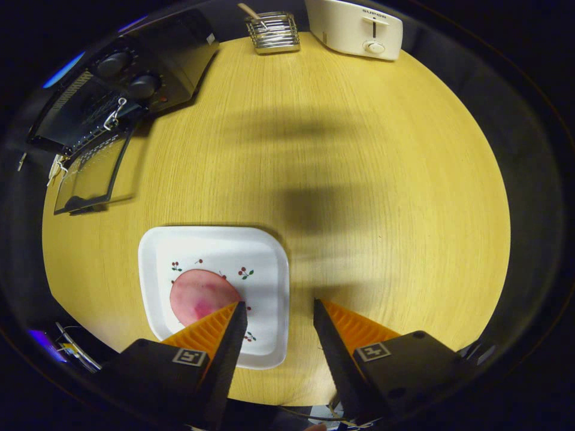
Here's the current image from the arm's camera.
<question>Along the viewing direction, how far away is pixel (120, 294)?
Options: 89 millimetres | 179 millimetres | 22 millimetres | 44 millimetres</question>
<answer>179 millimetres</answer>
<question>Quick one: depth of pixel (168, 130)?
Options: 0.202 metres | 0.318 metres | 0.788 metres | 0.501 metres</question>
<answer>0.202 metres</answer>
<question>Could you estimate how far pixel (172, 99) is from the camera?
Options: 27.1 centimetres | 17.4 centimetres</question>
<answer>17.4 centimetres</answer>
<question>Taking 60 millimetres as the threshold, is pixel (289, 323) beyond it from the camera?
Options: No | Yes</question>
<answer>Yes</answer>
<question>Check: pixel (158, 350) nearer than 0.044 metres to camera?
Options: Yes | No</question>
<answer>No</answer>
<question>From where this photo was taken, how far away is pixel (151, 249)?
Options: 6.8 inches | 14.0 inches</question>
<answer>6.8 inches</answer>
